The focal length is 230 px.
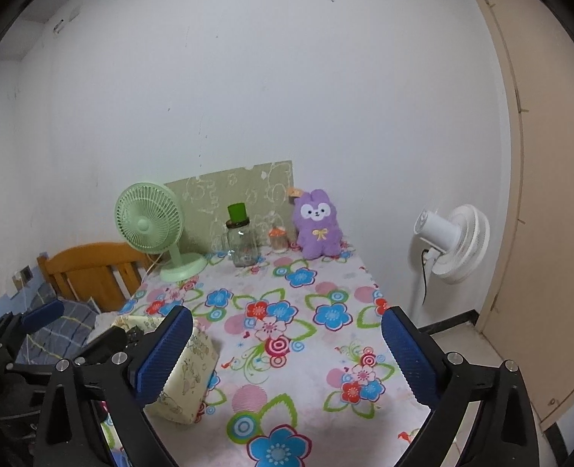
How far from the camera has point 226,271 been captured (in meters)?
0.69

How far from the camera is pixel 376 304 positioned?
45.9 centimetres

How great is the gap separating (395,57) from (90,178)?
1269mm

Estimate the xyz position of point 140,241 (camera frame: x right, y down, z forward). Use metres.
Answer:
(-0.414, 0.019, 0.569)

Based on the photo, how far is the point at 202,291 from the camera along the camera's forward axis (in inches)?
23.45

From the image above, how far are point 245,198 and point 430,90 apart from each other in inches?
31.98

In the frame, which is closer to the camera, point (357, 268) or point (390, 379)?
point (390, 379)

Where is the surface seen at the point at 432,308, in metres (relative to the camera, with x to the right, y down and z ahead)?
(0.759, 0.380, 0.996)

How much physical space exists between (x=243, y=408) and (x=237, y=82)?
83.4 centimetres

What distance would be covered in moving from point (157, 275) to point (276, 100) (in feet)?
2.31

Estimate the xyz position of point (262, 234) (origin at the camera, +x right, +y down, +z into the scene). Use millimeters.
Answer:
(-85, 3, 822)

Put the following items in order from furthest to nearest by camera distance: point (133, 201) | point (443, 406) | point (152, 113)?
point (152, 113)
point (133, 201)
point (443, 406)

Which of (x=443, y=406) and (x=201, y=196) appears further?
(x=201, y=196)

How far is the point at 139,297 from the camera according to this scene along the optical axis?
59.4 cm

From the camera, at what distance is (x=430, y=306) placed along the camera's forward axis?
99.0cm

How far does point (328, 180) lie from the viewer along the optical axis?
2.493 feet

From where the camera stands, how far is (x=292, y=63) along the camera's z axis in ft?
2.00

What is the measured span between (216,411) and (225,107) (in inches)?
31.03

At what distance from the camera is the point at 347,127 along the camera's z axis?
69.7cm

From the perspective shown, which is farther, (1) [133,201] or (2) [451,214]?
(2) [451,214]

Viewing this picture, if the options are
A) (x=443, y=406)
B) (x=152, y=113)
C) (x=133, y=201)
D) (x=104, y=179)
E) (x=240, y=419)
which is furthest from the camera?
(x=104, y=179)

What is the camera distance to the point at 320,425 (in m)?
0.24

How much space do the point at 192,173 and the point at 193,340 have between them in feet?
1.94
